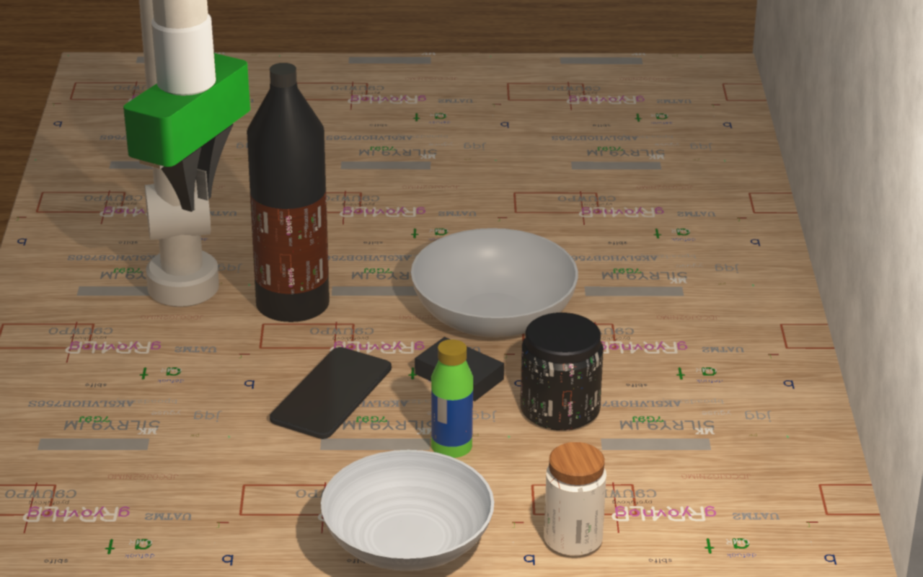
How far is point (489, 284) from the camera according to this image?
2.599 meters

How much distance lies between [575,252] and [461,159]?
271 mm

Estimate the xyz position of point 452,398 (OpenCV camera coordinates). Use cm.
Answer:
(-1.0, 11.6, 227.9)

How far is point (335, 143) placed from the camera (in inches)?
114.25

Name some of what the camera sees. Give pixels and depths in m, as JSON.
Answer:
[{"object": "jar", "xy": [561, 371], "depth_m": 2.314}, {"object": "phone", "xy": [330, 392], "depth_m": 2.407}]

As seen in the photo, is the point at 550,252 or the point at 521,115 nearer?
the point at 550,252

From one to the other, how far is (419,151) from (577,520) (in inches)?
33.79

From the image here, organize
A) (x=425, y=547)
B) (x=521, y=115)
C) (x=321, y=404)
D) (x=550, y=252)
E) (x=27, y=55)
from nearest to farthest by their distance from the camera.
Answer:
(x=425, y=547) < (x=321, y=404) < (x=550, y=252) < (x=521, y=115) < (x=27, y=55)

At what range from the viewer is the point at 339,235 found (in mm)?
2703

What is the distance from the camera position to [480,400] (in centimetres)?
241.0

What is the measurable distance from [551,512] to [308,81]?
3.518ft

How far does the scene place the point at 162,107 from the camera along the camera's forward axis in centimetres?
200.1

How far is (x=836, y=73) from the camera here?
248.9 centimetres

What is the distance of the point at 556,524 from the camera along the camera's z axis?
2166 mm

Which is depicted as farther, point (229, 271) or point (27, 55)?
point (27, 55)

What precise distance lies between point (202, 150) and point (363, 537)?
430 mm

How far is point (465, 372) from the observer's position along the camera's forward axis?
7.466 feet

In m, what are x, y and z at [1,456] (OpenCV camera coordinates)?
(-0.494, 0.181, 2.317)
